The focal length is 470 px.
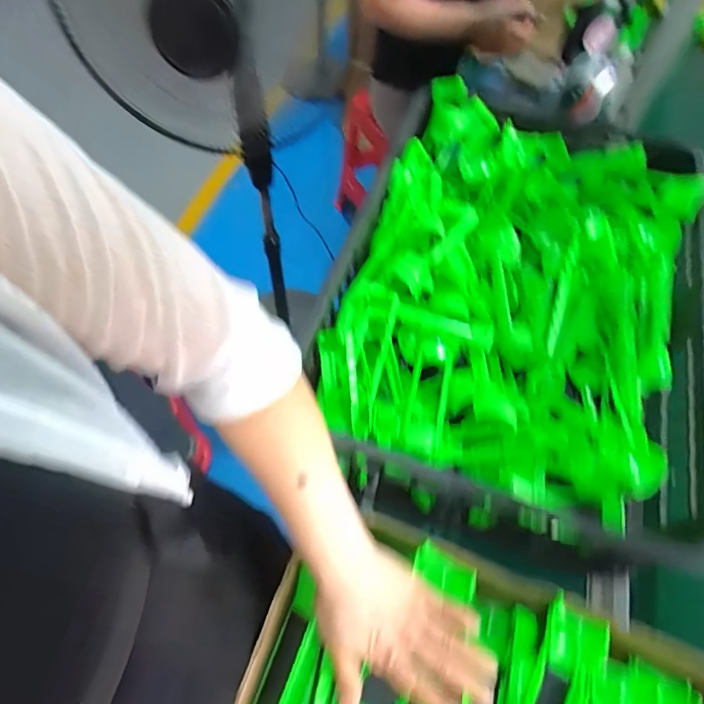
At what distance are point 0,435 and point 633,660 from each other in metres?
0.51

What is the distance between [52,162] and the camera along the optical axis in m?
0.18

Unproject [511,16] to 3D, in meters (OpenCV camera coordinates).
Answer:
(0.296, -0.623, 0.876)

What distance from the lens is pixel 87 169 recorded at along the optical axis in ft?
0.66

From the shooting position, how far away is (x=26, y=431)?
0.16 metres

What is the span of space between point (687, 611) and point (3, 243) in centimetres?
73.6

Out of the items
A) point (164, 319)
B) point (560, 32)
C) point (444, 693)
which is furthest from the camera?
point (560, 32)

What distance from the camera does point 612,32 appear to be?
828 mm

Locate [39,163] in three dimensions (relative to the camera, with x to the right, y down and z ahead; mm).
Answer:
(-119, -72, 176)

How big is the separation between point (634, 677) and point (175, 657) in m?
0.38

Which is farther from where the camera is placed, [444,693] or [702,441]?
[702,441]

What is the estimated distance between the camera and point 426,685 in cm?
36.7

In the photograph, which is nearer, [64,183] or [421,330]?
[64,183]

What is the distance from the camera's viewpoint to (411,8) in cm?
91.7

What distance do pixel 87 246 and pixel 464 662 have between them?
396 mm

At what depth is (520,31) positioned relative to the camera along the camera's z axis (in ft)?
2.96

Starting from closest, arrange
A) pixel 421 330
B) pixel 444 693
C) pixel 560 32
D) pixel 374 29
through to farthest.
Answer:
1. pixel 444 693
2. pixel 421 330
3. pixel 560 32
4. pixel 374 29

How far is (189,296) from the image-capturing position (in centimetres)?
25.2

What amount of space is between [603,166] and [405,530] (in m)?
0.57

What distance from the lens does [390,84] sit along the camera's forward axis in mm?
1163

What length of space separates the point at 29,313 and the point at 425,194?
564 mm

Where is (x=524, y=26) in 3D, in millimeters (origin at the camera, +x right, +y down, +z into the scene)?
(328, -619, 897)

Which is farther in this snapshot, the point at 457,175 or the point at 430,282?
the point at 457,175
